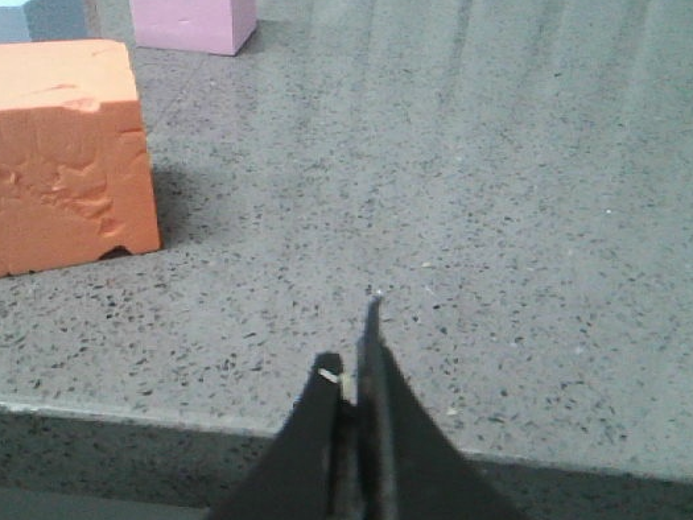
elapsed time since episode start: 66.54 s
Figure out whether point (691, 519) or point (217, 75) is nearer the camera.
I'd say point (691, 519).
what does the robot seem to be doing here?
It looks like it's getting ready to pick up or move blocks on a speckled surface.
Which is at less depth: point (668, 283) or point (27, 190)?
Point (27, 190) is nearer the lens.
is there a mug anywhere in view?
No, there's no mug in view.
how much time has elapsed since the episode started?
66.54 s
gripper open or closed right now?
The gripper looks closed, with its fingertips together.
